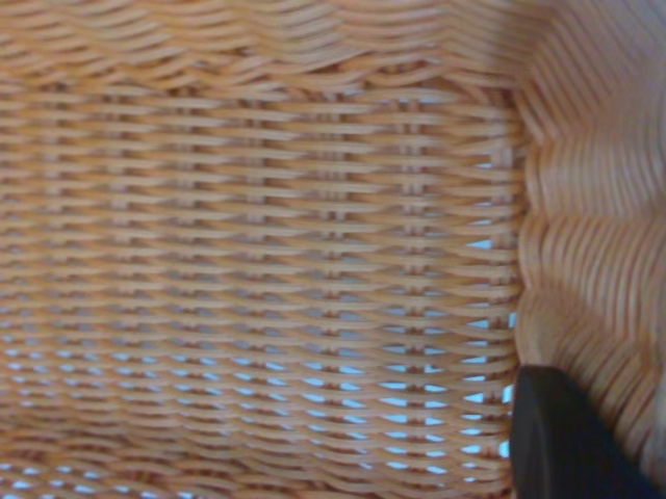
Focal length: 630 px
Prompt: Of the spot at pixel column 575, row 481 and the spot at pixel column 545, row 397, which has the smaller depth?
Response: spot at pixel column 575, row 481

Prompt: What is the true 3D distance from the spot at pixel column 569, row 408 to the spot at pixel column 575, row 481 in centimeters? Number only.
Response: 2

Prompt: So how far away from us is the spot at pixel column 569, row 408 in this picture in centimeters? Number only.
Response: 11

